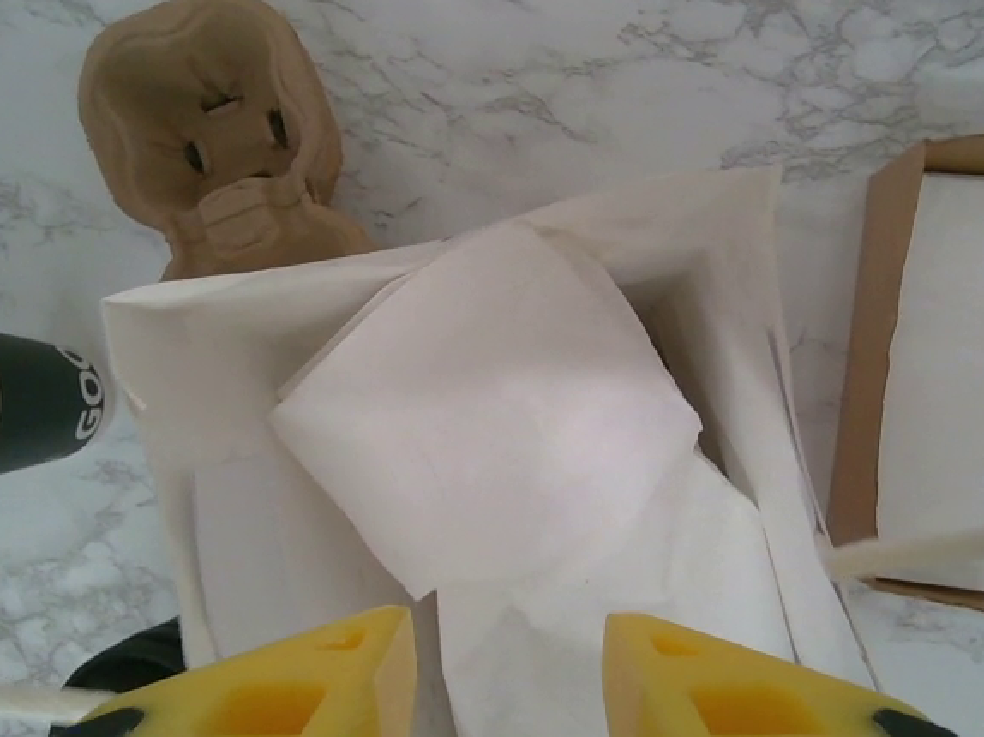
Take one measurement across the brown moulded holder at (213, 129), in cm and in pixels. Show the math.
Physical size ≈ 10.9 cm
Opposite edges: (106, 184), (327, 104)
Size in the image = sqrt((327 - 106)^2 + (184 - 104)^2) = 235 px
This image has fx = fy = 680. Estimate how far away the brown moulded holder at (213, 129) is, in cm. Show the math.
Depth = focal length * physical size / size in the image = 680 * 10.9 / 235 = 31.5 cm
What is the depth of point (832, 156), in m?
0.354
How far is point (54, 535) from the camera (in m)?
0.398
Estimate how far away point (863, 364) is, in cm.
32.5
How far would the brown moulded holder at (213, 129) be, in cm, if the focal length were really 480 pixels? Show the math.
Depth = focal length * physical size / size in the image = 480 * 10.9 / 235 = 22.3 cm
